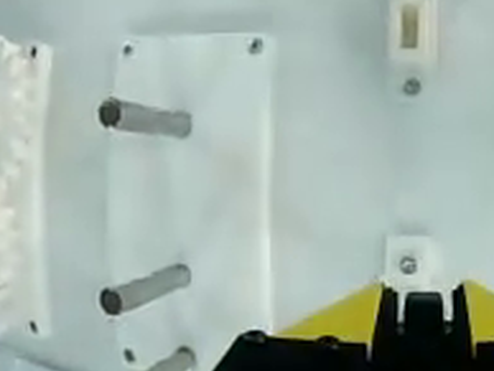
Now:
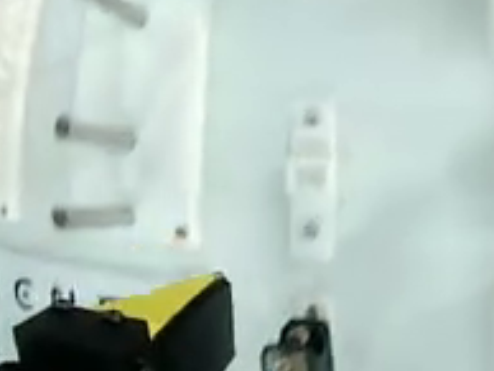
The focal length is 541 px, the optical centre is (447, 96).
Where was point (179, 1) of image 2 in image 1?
[231, 104]
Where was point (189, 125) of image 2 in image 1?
[257, 263]
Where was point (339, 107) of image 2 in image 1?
[443, 253]
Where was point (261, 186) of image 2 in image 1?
hidden
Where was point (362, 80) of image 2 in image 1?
[468, 217]
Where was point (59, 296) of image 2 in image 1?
out of view
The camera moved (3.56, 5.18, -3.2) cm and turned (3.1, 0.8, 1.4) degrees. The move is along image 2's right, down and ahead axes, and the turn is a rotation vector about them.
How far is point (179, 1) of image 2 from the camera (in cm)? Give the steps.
In image 1: (231, 104)
Lens distortion: too large to triangulate
Depth ≈ 19.4 cm
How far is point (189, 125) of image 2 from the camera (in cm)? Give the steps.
In image 1: (257, 263)
Lens distortion: too large to triangulate
Depth ≈ 18.6 cm
